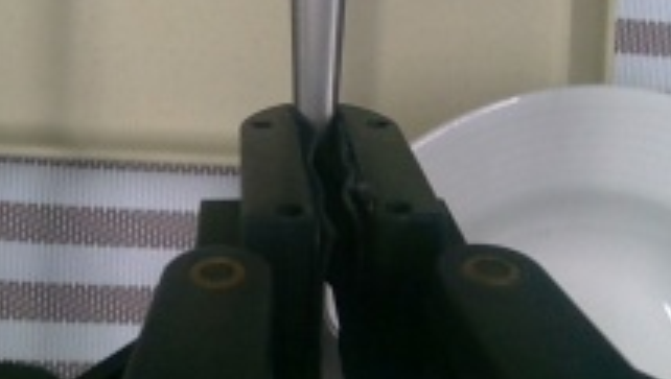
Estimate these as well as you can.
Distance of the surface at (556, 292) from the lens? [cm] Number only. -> 7.2
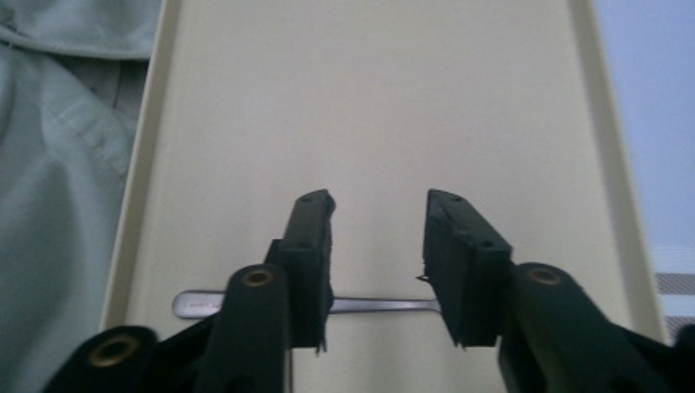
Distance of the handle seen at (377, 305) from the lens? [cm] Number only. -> 17.8
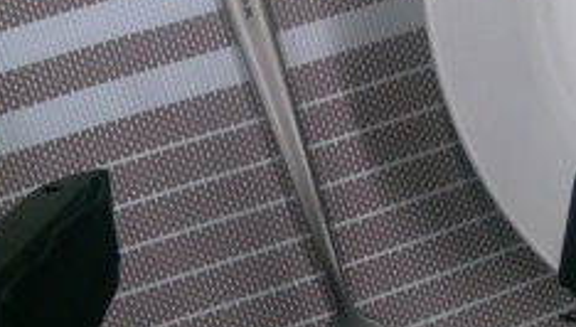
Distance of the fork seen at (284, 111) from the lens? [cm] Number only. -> 15.8
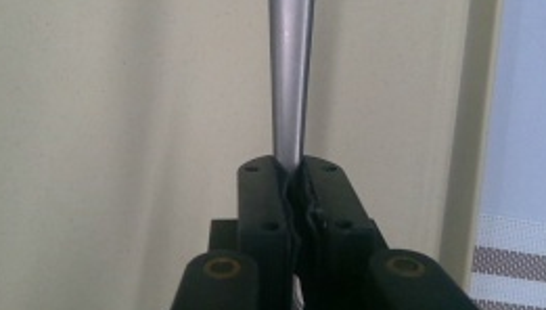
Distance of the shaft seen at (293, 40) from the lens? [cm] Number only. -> 8.9
